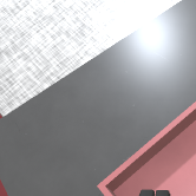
Operator: Is the spot at (39, 12) nearer to the camera than the spot at (134, 61), or the other way round?
Robot: the spot at (134, 61)
Operator: Along the viewing direction, how far away is the spot at (136, 15) in metres?
Robot: 0.562 metres
Operator: I need to know which is nearer the camera, the spot at (161, 123) or the spot at (1, 111).
Robot: the spot at (161, 123)
Operator: how far the spot at (134, 61) from the spot at (39, 12)
Answer in metres.
Robot: 0.221 metres
Operator: How far apart are the spot at (161, 123) and the spot at (1, 111) in real space, point to point in metres?
Robot: 0.262 metres
